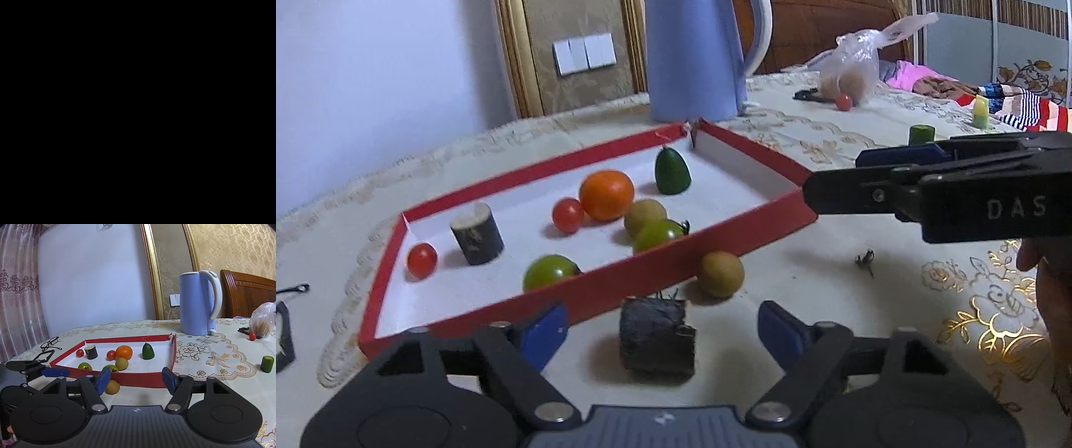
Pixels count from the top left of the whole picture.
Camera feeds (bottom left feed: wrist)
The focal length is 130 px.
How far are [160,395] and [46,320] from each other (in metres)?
1.525

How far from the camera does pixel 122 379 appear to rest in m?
0.221

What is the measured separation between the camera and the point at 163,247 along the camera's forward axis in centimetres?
81.9

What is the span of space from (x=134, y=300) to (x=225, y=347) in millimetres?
890

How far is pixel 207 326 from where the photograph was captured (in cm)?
41.1

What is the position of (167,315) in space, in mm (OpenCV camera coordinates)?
(245, -189, 984)

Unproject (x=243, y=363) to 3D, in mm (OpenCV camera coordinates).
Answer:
(245, 55, 215)

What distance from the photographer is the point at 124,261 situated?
0.968 metres

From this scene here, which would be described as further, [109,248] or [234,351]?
[109,248]

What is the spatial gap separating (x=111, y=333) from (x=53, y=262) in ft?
3.895

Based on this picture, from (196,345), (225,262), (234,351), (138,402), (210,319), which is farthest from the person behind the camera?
(225,262)

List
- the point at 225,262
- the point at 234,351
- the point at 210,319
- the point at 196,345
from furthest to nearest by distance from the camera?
the point at 225,262, the point at 210,319, the point at 196,345, the point at 234,351

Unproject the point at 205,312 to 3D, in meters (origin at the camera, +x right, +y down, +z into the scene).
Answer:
(0.240, -0.094, 0.398)

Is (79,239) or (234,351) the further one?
(79,239)

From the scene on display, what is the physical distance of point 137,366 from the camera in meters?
0.296

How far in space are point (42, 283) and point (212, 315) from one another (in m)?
1.608

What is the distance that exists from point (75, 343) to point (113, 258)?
33.27 inches

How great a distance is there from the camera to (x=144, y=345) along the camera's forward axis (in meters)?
0.322

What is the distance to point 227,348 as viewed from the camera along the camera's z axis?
0.963 ft

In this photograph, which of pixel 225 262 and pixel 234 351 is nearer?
pixel 234 351

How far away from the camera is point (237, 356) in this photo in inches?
9.72

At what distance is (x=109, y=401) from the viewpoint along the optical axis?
19.7 cm

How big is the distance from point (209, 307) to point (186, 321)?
4.00 inches
